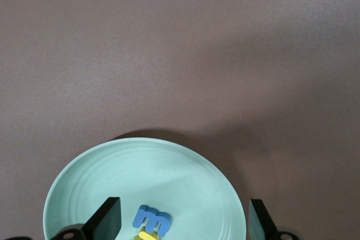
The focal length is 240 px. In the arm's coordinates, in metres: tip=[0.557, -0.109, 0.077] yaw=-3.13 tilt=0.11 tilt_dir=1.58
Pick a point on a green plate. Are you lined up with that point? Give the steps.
Green plate: pixel (205, 188)
Where the gripper would land: (190, 169)
Offset right in the image ≈ 0.014 m
Offset up in the image ≈ -0.022 m
Image right, in the arm's axes = (cos(yaw), sin(yaw)) = (cos(-3.13), sin(-3.13)) = (-1.000, -0.012)
Image up, in the arm's axes = (-sin(yaw), cos(yaw)) = (0.012, -1.000)
Move = offset right × image right + offset up × image up = 0.014 × (-1.000, -0.012) + (-0.022) × (0.012, -1.000) = (-0.014, 0.022) m
New position = tip + move = (0.557, -0.109) + (-0.014, 0.022) = (0.543, -0.087) m
Length of the move = √((-0.014)² + 0.022²) = 0.026 m
Lined up (within 0.02 m)? 0.026 ≥ 0.02, so no
